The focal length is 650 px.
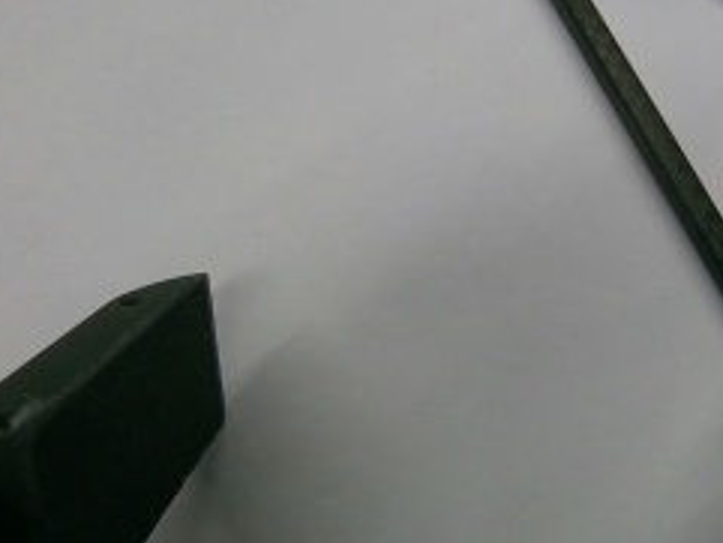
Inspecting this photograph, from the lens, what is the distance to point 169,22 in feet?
0.449

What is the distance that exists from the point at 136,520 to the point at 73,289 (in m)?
0.055

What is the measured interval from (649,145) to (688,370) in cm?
4.1

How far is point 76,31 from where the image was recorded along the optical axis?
139 mm

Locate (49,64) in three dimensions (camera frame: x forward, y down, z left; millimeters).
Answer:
(137, -41, 60)

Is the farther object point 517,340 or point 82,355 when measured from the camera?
point 517,340

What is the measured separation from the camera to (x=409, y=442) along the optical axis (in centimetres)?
9.8

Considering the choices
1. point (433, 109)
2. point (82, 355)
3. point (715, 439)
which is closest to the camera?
point (82, 355)

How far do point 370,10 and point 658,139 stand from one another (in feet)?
0.205

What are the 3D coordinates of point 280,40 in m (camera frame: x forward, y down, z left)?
(0.131, -0.046, 0.015)

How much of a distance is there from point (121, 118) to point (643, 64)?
3.90 inches

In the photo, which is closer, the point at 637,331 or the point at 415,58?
the point at 637,331

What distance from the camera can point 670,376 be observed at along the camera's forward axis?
9.5 cm

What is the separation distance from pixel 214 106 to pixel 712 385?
10.0cm

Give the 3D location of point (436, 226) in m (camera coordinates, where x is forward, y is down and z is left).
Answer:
(0.110, -0.008, -0.013)

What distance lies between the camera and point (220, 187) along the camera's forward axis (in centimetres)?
12.0

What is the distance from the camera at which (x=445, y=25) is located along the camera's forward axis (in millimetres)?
127

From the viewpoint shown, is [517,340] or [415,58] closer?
[517,340]

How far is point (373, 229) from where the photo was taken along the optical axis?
0.367ft

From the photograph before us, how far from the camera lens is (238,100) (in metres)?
0.127

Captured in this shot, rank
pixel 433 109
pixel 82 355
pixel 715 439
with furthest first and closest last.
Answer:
pixel 433 109 > pixel 715 439 > pixel 82 355

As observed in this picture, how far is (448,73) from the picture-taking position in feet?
0.400

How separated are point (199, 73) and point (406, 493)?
8.7 centimetres
